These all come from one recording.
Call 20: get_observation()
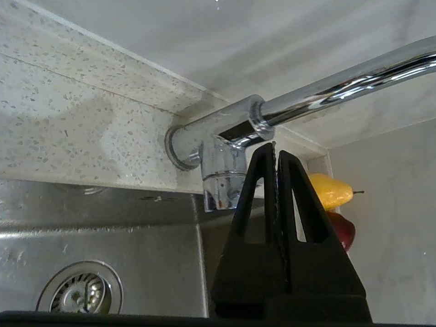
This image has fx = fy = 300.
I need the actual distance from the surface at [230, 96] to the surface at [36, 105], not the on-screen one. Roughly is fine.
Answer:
20 cm
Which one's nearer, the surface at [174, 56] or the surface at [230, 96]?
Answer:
the surface at [174, 56]
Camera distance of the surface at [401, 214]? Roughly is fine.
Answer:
52 cm
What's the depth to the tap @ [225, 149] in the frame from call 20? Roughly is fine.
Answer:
30 cm
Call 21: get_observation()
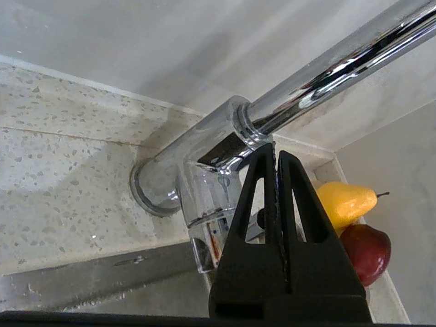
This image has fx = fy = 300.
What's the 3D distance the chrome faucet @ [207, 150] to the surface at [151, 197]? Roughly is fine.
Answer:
7 cm
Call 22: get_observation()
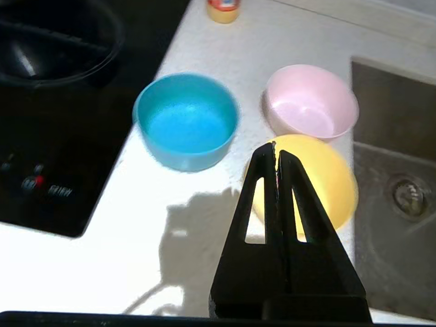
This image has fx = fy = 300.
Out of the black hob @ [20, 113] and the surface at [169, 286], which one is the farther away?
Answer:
the black hob @ [20, 113]
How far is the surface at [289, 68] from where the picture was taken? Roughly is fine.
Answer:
40 cm
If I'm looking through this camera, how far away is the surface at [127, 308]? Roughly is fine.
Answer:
27 cm
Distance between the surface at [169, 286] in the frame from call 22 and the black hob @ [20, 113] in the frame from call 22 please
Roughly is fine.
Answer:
25 cm
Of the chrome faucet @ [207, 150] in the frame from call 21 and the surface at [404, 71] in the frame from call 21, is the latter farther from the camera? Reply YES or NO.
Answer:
YES
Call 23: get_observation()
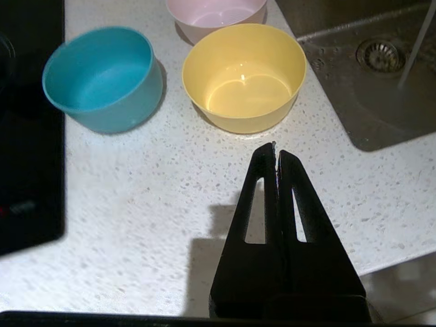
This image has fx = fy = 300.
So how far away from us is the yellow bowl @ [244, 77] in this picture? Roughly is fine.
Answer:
32 cm
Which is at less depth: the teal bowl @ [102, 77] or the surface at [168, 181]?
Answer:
the surface at [168, 181]
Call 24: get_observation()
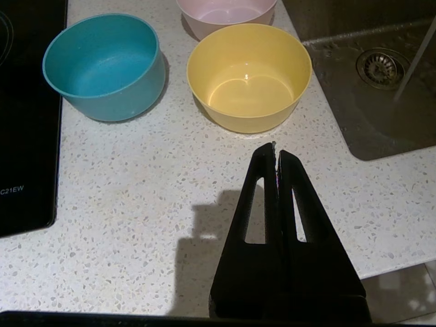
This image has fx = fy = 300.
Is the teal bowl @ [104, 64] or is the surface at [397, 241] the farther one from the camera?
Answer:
the teal bowl @ [104, 64]
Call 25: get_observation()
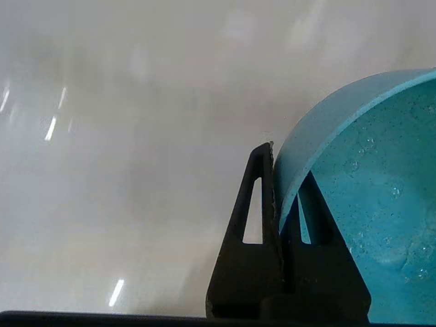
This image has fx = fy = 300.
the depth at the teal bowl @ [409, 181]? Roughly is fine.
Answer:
14 cm
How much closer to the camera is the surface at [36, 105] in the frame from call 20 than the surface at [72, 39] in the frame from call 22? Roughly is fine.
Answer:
18 cm
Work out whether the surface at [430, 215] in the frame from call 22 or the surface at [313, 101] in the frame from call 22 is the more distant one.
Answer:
the surface at [430, 215] in the frame from call 22
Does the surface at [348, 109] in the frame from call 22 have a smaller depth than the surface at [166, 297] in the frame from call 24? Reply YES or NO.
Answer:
NO
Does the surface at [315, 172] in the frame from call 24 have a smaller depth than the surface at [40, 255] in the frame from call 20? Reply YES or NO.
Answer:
YES
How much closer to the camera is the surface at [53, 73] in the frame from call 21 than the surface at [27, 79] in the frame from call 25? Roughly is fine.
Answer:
13 cm
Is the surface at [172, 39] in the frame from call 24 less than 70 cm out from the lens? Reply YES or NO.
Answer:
YES
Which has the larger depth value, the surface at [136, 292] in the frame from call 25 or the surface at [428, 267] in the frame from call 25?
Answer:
the surface at [136, 292] in the frame from call 25
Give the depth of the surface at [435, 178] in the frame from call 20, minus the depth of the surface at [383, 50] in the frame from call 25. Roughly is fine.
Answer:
20 cm
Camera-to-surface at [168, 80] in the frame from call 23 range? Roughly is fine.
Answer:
34 cm
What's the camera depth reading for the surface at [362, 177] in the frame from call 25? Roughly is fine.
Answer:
15 cm
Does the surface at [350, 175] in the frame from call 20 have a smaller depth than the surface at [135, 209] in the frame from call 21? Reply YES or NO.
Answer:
NO
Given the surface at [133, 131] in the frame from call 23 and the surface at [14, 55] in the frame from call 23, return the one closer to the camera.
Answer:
the surface at [133, 131] in the frame from call 23
